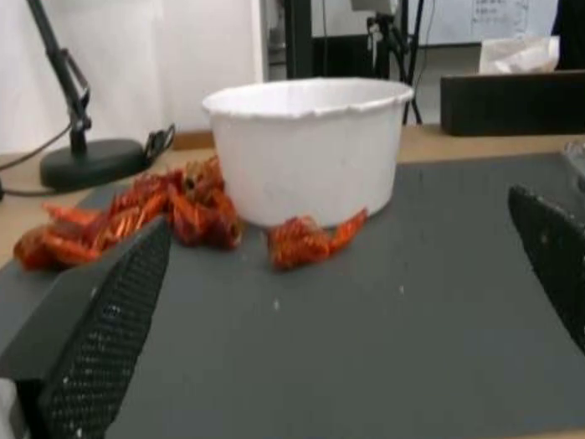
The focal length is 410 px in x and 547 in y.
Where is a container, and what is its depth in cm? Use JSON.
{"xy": [307, 148], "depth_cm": 35.5}
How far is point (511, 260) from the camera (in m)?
0.33
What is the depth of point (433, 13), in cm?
246.9
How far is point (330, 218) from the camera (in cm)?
38.2
